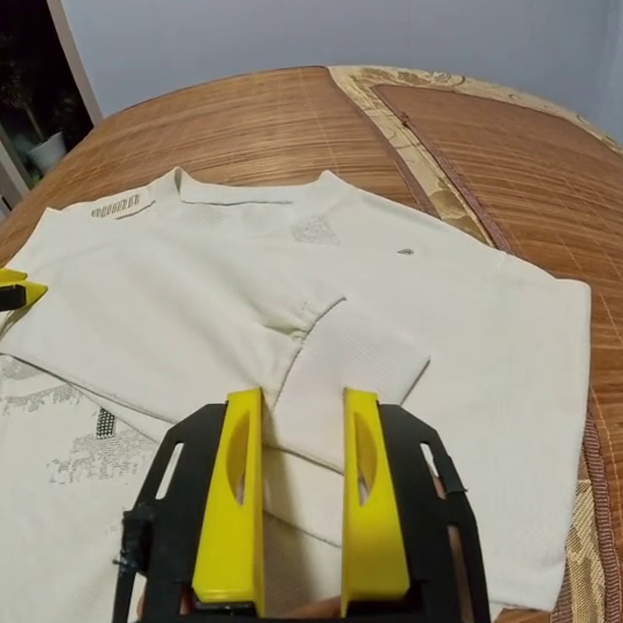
Depth-wise, pixel [171, 417] or pixel [69, 184]: which comes first? Reply in plain English.
=> Should be pixel [171, 417].
What's the distance to pixel [188, 298] from the camera position? Reply in plain English.
=> Approximately 28.1 centimeters.
What's the distance to pixel [65, 267] from the camera position? Reply in plain English.
=> It's about 35.1 centimeters away.
What's the camera depth reading for pixel [588, 404]? Reply in plain English.
=> 18.8 centimeters from the camera.
How far into the scene is pixel [305, 325], counting from the camera? Reply in plain English.
=> Looks like 24.5 centimeters.
Camera-to-pixel [282, 602] range? Reply in plain English.
=> 12.2 centimeters from the camera.
